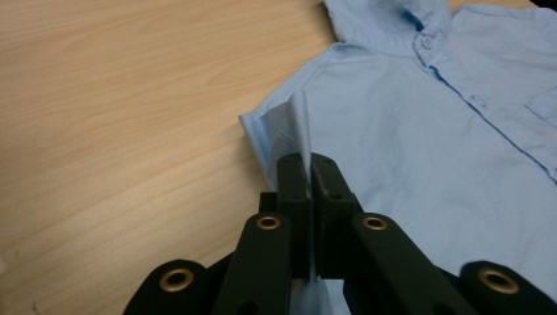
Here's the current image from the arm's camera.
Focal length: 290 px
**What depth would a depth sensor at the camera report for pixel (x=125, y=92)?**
Somewhere near 18.6 centimeters.

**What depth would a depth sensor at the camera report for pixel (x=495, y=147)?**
Somewhere near 21.6 centimeters.

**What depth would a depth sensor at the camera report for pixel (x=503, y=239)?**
Somewhere near 17.7 centimeters.

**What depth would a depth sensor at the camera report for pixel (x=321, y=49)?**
Somewhere near 24.0 centimeters.

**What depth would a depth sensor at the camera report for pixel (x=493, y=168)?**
Somewhere near 20.4 centimeters.

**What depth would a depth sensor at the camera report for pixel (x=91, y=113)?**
Somewhere near 17.4 centimeters.

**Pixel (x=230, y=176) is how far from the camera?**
It's about 16.9 centimeters away.

